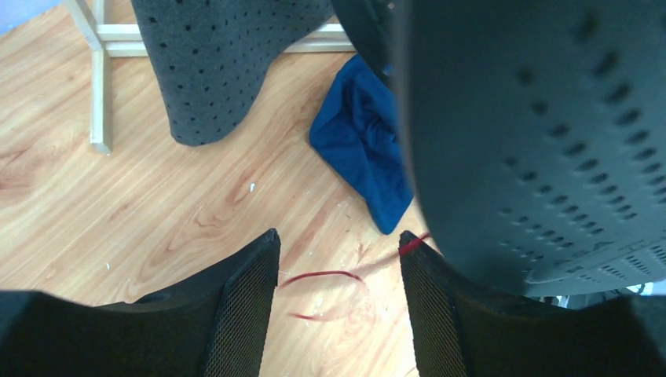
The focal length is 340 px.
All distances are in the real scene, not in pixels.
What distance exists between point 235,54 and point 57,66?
25.9cm

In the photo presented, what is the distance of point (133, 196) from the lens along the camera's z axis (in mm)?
368

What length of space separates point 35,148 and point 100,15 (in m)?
0.174

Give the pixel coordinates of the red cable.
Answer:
[336, 272]

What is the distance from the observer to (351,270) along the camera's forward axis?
39.1 centimetres

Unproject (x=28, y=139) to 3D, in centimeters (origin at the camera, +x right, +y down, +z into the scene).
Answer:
(-33.8, -5.7, 36.5)

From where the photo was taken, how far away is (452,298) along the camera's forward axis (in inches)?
3.03

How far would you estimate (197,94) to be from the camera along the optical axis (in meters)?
0.296

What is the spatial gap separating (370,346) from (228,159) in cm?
26.8

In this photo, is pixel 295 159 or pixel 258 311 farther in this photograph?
pixel 295 159

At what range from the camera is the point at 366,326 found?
0.372m

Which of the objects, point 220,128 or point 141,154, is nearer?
point 220,128

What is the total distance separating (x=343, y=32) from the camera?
1.530 feet

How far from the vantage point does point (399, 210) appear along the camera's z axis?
1.386ft

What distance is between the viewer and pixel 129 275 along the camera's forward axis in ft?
1.114

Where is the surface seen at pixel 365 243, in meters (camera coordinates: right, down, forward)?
(0.032, 0.061, 0.407)

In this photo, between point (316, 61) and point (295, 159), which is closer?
point (295, 159)

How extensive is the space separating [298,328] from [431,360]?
288mm
